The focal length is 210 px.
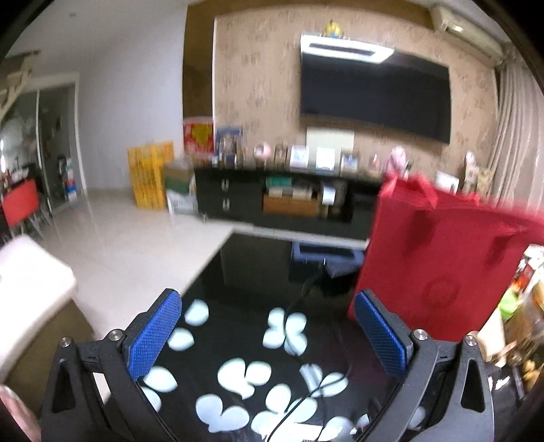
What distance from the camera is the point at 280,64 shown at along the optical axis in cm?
131.4

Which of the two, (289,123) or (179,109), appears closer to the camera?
(289,123)

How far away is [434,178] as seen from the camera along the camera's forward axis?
4.515 ft

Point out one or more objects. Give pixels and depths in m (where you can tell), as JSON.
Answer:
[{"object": "black cable", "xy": [299, 401]}, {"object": "black TV cabinet", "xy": [272, 201], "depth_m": 1.435}, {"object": "wall TV", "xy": [374, 92], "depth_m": 1.162}, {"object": "black glass table", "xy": [245, 282]}, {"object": "red fabric bag", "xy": [439, 262], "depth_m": 0.225}]

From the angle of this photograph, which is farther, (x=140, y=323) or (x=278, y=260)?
(x=278, y=260)

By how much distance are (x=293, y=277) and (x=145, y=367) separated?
42.3 cm

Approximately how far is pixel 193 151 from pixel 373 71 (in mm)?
1728

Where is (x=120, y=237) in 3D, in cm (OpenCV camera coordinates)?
(-120.7, 6.6, 140.2)

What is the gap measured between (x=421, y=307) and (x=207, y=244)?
4.233ft

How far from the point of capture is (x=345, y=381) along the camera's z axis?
24.3 cm

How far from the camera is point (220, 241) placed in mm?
1405

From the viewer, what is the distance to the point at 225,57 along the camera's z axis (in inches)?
53.64

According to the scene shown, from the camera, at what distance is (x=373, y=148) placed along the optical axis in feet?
4.726

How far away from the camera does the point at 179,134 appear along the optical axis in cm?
177.3

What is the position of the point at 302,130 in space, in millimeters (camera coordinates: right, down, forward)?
(276, -791, 1532)

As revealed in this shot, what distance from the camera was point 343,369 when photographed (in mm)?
264

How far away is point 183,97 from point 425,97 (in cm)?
213.3

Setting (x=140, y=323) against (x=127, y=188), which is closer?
(x=140, y=323)
